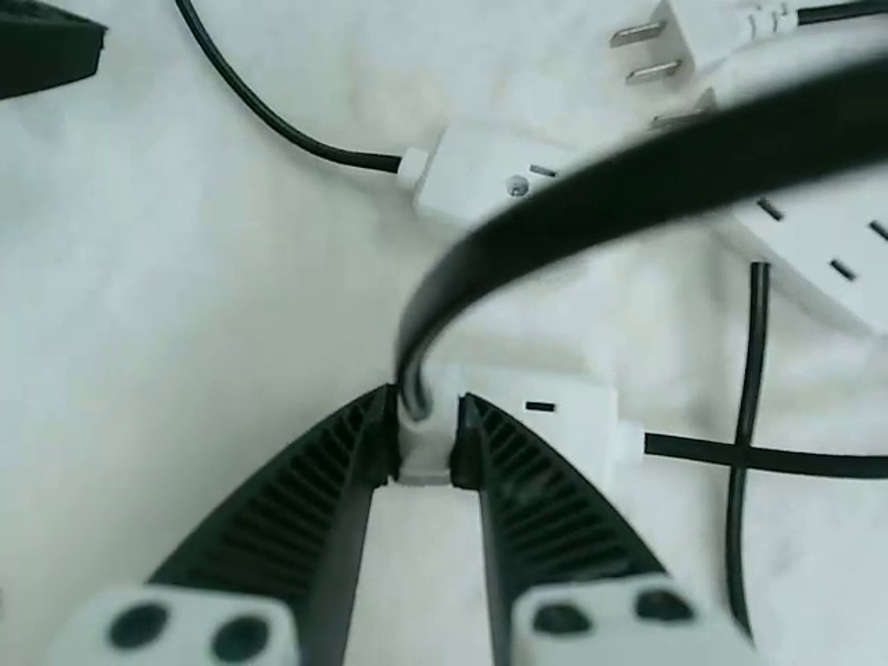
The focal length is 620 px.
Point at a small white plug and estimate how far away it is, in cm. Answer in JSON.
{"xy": [695, 35], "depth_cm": 18.7}
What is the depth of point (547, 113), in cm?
19.3
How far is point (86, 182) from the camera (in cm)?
19.4
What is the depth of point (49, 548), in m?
0.170
